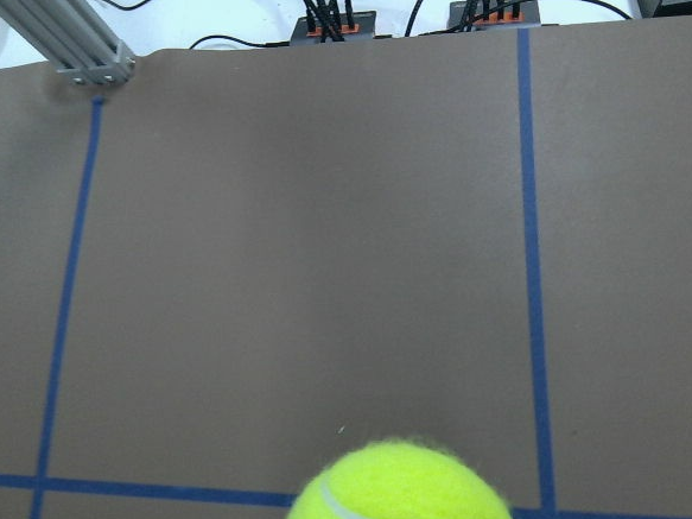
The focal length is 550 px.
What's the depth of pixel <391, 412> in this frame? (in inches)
About 17.2 in from the camera.
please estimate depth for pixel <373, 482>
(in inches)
Looks like 5.1 in.
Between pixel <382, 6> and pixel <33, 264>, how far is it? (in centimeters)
Straight line: 48.9 cm.
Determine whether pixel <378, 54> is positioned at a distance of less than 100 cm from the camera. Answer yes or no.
yes
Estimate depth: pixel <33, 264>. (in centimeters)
Estimated at 51.4 cm.
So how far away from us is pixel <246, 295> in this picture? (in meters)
Somewhere near 0.472 m.
